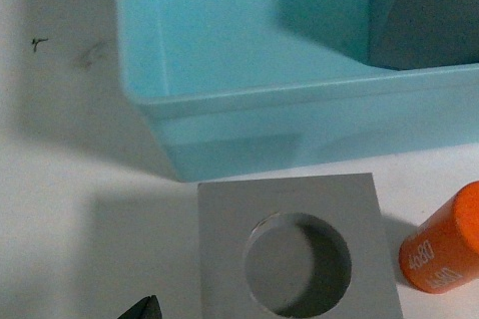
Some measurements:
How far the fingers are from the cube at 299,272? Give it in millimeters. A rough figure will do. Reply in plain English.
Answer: That's about 97 millimetres.
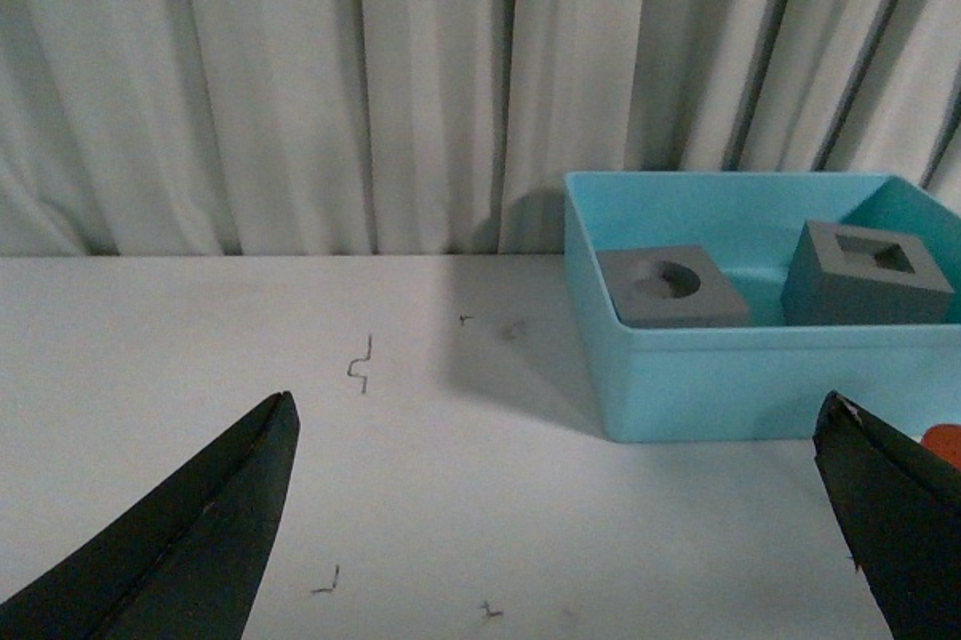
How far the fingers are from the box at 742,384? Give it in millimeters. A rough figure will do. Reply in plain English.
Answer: That's about 343 millimetres.
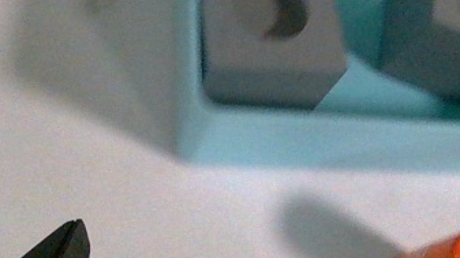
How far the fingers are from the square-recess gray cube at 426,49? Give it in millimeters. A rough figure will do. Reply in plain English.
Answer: That's about 341 millimetres.
